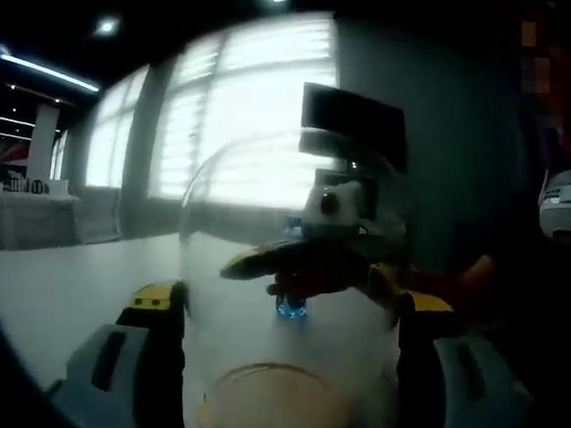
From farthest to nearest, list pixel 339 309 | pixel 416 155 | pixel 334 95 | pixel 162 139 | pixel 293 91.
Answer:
pixel 162 139 → pixel 293 91 → pixel 416 155 → pixel 334 95 → pixel 339 309

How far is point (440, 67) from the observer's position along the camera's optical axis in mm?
928

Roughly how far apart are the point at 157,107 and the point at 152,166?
70.5cm

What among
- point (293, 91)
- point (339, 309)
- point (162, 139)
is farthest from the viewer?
point (162, 139)

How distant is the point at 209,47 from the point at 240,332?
239.6 cm

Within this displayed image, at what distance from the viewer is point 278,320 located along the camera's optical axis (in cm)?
38.7

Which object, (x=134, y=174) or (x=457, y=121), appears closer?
(x=457, y=121)

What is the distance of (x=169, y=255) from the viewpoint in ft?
2.30

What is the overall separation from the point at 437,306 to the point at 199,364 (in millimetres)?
306

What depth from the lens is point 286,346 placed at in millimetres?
302

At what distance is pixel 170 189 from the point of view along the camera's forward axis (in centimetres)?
166.6

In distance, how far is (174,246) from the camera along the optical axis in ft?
2.70

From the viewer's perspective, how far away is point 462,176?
37.41 inches

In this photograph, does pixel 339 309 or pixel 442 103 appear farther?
pixel 442 103

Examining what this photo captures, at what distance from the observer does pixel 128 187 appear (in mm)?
1874

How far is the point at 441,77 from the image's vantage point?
0.94 meters

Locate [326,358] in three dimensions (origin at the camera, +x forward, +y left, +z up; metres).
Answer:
(0.267, -0.062, -0.233)

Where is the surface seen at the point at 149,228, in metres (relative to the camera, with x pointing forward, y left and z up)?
(1.772, 1.378, -0.169)

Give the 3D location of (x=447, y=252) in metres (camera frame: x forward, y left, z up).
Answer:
(1.009, -1.019, -0.264)

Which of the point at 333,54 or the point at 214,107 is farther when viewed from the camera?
the point at 214,107

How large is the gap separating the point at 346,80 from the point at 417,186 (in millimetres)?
868

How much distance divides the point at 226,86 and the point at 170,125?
2.272 ft

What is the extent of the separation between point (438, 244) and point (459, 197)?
0.34 metres
